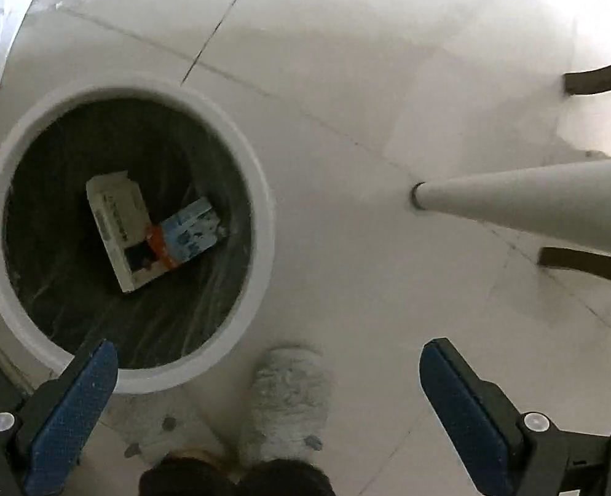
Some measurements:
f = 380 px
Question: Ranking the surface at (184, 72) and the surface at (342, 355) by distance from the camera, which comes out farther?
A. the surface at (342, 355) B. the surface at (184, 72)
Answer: A

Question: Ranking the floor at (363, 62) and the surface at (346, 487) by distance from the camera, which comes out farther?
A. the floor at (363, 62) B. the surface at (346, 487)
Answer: B

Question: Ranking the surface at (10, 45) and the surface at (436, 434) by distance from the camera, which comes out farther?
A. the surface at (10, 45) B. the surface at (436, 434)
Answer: B

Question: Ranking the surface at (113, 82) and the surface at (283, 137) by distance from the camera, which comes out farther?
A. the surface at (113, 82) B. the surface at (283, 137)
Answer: B

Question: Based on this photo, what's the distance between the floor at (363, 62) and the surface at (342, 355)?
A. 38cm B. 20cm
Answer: A

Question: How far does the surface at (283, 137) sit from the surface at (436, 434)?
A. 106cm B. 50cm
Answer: B

